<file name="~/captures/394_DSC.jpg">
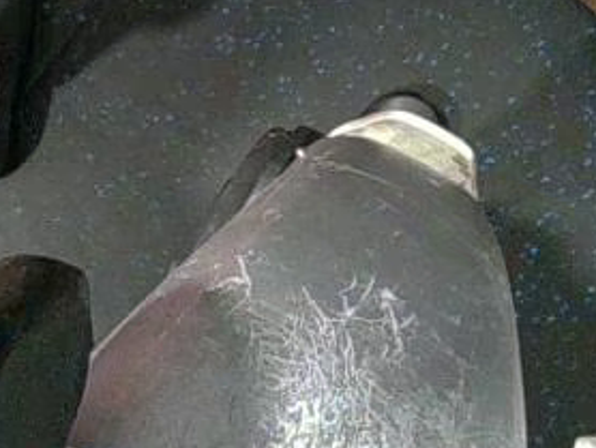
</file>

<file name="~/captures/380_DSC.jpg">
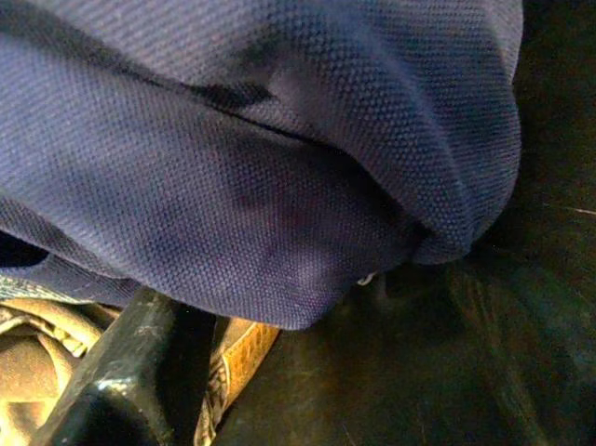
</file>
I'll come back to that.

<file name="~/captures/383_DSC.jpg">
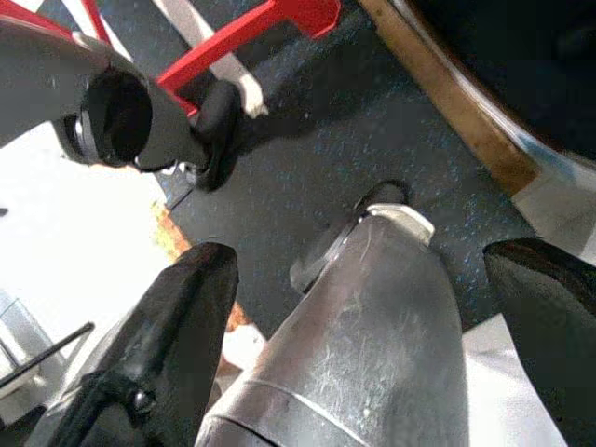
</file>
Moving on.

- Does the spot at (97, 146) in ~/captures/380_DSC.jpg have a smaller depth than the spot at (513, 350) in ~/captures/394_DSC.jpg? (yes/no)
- Yes
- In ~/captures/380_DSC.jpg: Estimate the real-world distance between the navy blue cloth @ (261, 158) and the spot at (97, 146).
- Approximately 0.024 metres
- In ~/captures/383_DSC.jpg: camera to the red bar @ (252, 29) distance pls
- Approximately 0.494 metres
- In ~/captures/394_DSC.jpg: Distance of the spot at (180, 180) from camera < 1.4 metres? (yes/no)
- Yes
